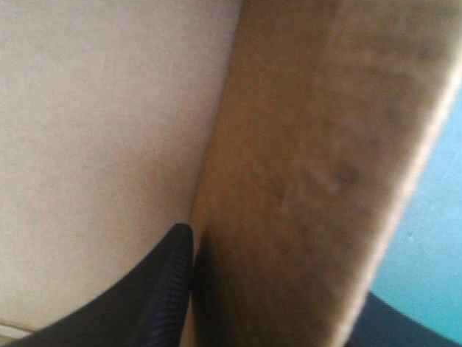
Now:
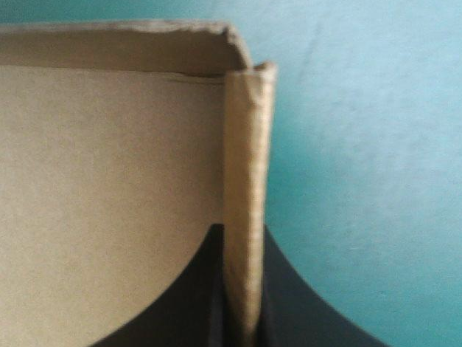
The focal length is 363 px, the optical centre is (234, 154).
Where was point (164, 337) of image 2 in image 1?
on the gripper
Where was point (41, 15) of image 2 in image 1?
out of view
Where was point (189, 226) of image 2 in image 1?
[198, 138]
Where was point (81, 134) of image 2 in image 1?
[78, 5]
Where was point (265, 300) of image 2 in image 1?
on the gripper
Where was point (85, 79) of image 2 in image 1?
out of view
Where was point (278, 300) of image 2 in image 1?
on the gripper
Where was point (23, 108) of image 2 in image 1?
out of view
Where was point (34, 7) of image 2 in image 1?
out of view
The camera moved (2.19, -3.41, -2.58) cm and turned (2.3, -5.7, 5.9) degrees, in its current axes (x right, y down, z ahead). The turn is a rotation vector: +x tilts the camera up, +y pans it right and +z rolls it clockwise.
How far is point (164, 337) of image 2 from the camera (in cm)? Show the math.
Same point in image 1: it moves with the camera, so can't triangulate
Estimated depth ≈ 6.2 cm
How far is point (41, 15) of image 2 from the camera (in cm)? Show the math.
Same point in image 1: out of view, so can't triangulate
Estimated depth ≈ 16.3 cm
